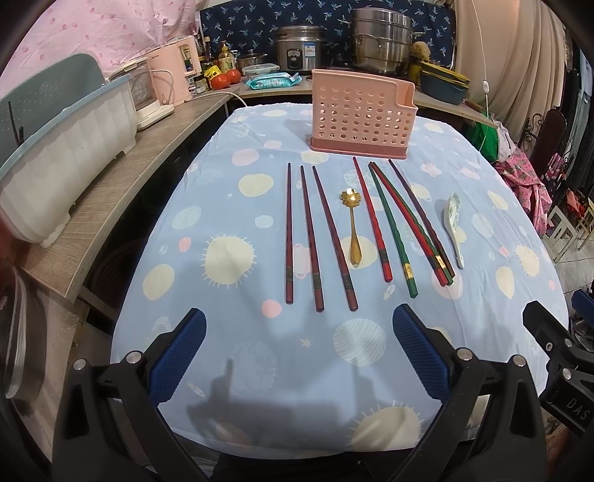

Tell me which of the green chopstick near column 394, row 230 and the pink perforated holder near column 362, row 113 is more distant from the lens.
the pink perforated holder
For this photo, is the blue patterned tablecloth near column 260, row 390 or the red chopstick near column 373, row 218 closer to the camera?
the blue patterned tablecloth
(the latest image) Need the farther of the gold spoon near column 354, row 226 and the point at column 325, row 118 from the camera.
the point at column 325, row 118
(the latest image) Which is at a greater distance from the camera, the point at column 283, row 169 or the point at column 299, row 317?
the point at column 283, row 169
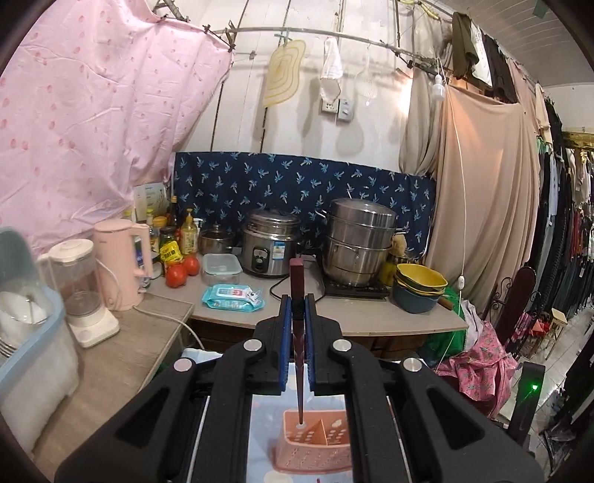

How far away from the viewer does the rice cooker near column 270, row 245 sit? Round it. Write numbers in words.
thirty-five inches
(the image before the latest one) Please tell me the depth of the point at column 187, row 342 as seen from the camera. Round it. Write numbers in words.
three inches
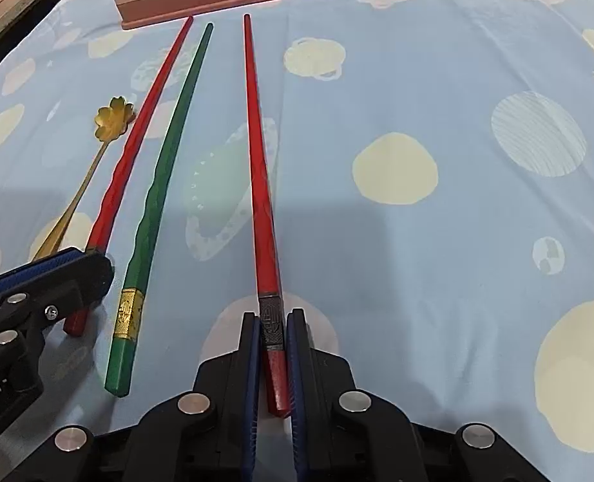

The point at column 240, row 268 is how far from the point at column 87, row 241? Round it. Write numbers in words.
three inches
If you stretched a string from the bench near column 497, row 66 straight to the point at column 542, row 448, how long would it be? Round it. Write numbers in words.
seven inches
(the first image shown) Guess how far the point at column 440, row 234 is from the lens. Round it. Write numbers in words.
ten inches
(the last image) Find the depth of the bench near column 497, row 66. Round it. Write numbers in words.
seven inches
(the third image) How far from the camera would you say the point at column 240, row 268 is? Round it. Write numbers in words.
six inches
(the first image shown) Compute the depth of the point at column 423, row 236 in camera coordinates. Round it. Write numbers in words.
ten inches
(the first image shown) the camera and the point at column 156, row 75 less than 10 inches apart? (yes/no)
no
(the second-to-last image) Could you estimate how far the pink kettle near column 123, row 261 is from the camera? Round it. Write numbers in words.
nineteen inches
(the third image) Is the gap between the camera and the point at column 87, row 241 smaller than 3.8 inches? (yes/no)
no
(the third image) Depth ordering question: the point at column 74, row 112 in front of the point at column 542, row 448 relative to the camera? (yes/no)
no
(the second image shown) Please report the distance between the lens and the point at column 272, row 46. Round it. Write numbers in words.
thirty-eight inches
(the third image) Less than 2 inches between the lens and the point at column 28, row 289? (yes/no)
no
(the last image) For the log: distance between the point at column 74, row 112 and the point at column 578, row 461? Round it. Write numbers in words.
twelve inches
